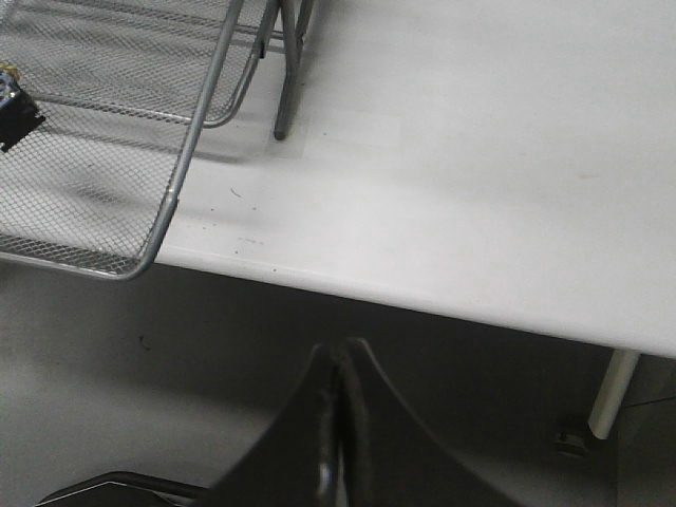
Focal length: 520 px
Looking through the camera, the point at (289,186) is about 40.7 cm away.
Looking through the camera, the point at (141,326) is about 116.2 cm away.
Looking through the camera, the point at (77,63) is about 44.6 cm away.
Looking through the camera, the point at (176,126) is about 43.0 cm away.
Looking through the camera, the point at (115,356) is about 114.0 cm away.
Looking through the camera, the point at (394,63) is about 45.2 cm away.
